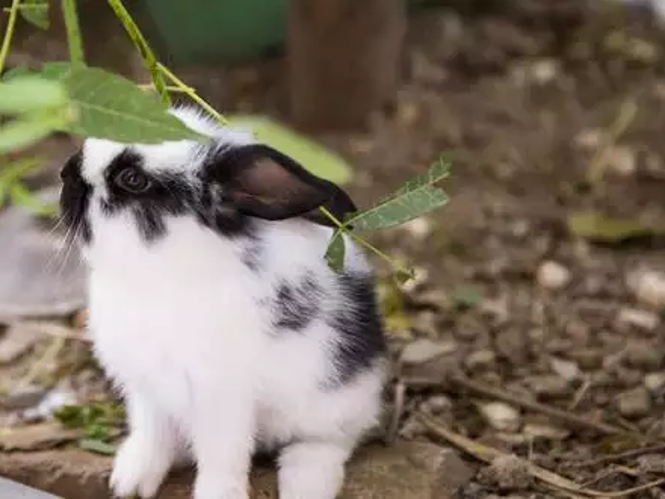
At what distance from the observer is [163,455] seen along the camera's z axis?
6.98 feet

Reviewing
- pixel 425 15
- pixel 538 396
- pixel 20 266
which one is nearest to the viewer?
pixel 538 396

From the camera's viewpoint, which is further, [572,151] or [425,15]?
[425,15]

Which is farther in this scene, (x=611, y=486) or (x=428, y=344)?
(x=428, y=344)

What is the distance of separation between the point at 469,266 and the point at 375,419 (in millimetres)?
1056

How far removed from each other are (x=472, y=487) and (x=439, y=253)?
113cm

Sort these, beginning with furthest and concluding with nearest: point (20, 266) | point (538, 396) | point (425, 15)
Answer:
point (425, 15), point (20, 266), point (538, 396)

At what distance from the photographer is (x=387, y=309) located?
9.60 ft

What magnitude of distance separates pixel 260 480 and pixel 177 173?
1.93 ft

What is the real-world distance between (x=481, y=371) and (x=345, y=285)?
2.25ft

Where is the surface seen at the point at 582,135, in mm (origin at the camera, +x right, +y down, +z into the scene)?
(783, -358, 3833)

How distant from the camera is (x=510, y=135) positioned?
3.82 meters

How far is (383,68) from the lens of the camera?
3882 mm

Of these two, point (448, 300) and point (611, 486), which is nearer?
point (611, 486)

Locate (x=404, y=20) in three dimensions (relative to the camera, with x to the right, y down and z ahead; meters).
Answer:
(0.24, -0.77, 4.07)

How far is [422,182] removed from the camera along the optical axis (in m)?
1.94

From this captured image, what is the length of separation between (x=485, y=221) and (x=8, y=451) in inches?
61.1

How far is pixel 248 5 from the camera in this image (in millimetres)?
4028

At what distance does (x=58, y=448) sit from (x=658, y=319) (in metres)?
1.45

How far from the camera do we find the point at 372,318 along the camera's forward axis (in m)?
2.17

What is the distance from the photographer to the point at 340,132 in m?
3.87

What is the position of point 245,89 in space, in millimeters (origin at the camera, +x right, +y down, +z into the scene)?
(-284, -520, 3958)

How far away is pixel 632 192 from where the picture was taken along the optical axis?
356 cm
